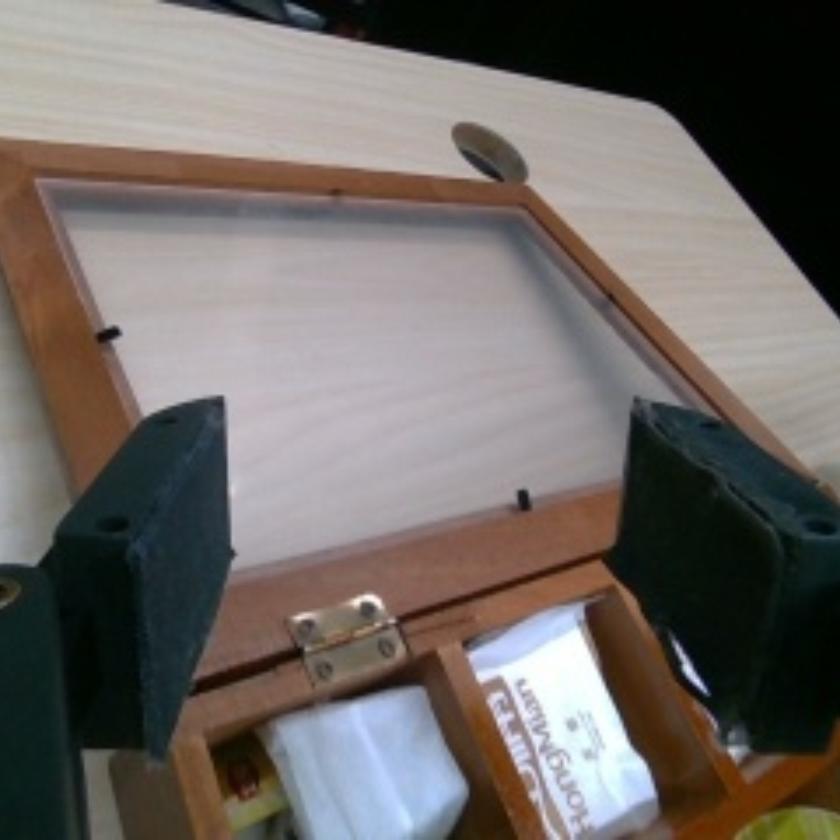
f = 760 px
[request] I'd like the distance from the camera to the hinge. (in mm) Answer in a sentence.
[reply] The hinge sits about 162 mm away.
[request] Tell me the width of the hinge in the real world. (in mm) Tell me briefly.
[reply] 15 mm, roughly.
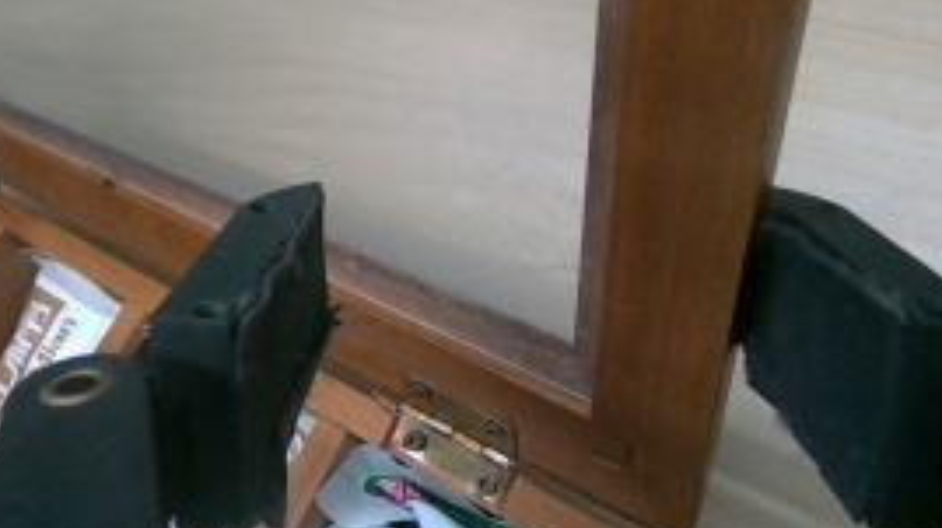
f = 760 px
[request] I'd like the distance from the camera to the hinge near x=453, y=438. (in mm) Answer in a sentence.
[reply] The hinge near x=453, y=438 sits about 138 mm away.
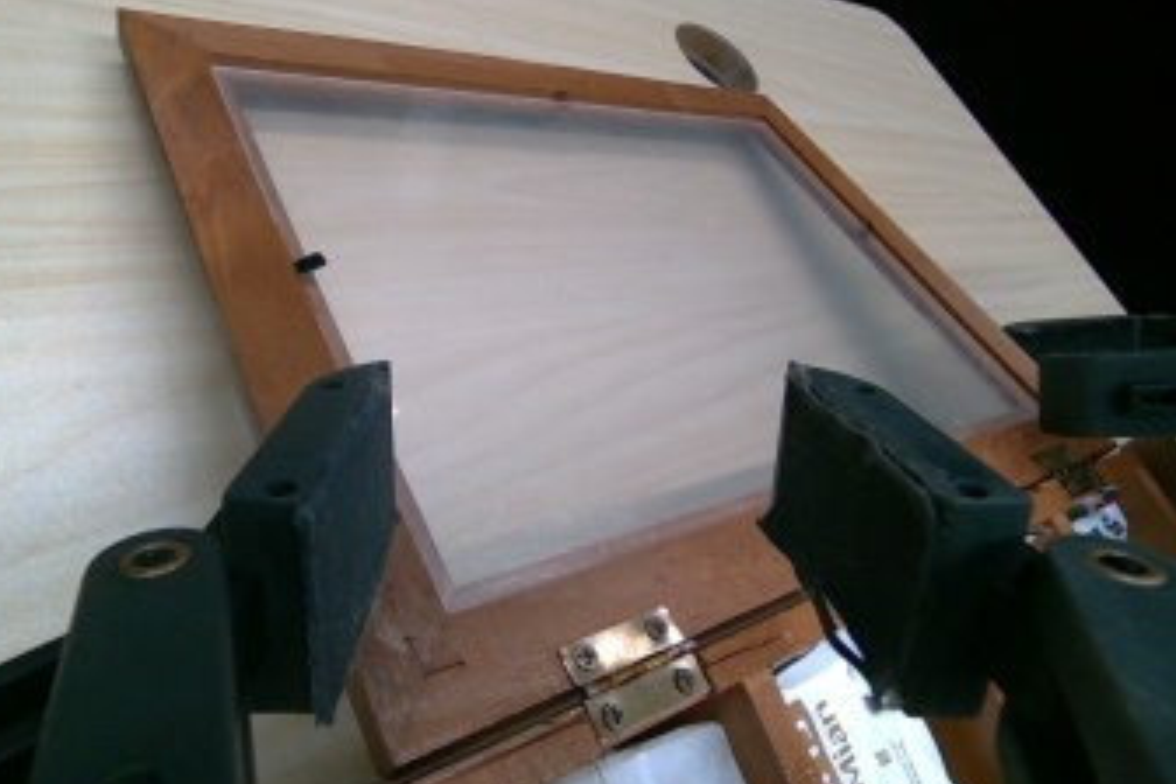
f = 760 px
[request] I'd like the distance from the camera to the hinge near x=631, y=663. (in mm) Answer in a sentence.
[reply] The hinge near x=631, y=663 sits about 125 mm away.
